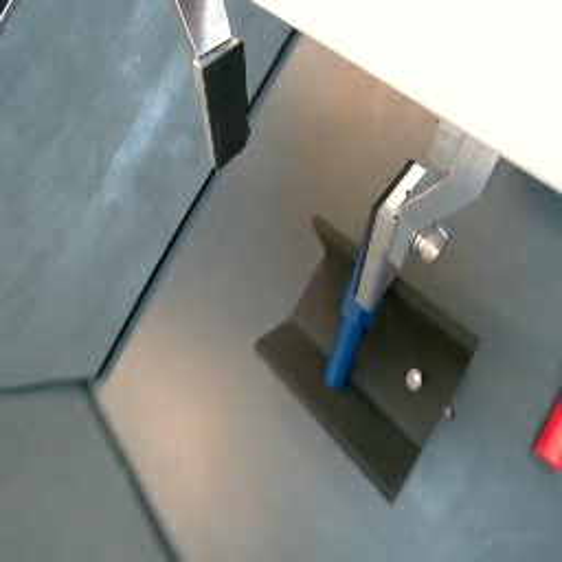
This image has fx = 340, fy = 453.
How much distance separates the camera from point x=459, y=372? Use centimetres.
22.5 centimetres
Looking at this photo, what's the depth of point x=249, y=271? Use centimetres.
31.6 centimetres
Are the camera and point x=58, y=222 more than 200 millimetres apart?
yes
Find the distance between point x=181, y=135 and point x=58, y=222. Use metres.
0.135 metres
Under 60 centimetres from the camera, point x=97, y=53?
yes
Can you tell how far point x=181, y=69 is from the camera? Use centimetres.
33.9 centimetres
